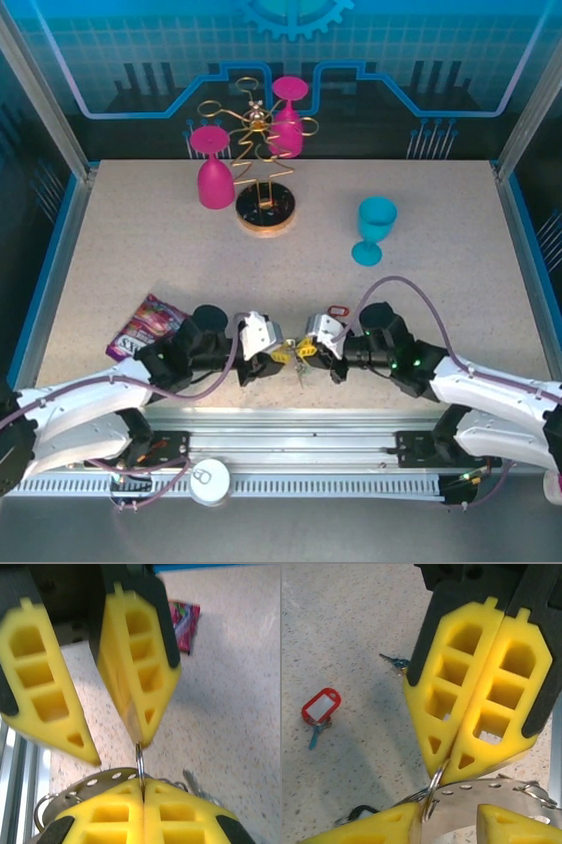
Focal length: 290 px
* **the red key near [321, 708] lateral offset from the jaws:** left 12 centimetres
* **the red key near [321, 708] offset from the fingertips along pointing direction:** 17 centimetres
